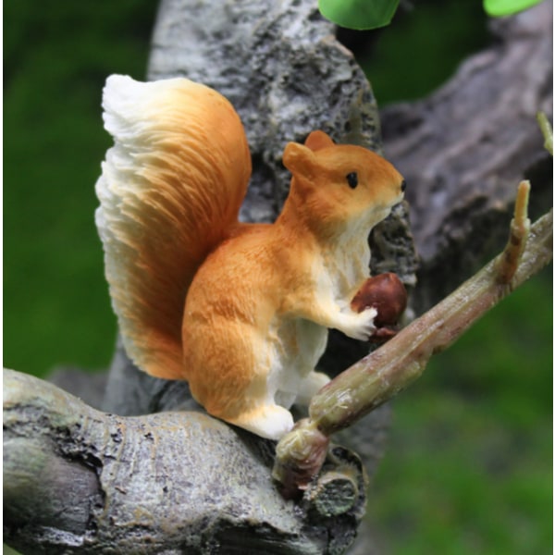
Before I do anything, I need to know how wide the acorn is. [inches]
around 0.5 inches
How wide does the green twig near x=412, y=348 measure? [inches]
around 0.4 inches
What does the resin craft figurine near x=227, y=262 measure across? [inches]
around 3.1 inches
